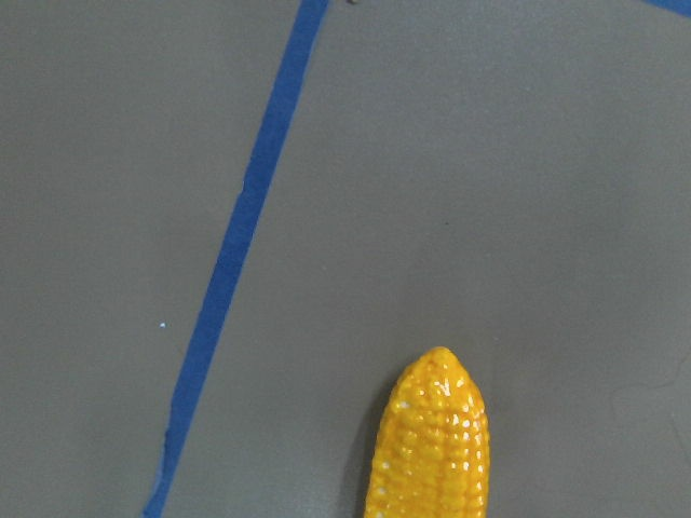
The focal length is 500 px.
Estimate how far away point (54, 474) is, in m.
0.199
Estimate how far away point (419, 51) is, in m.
0.175
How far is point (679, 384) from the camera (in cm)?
19.0
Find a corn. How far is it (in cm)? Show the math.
Location: (430, 463)
Opposite edges: (378, 432), (487, 432)
Size in the image = 487 − 378 = 109 px
Real size ≈ 3.6 cm
Depth = focal length × real size ÷ size in the image = 500 × 3.6 ÷ 109 = 16.5 cm
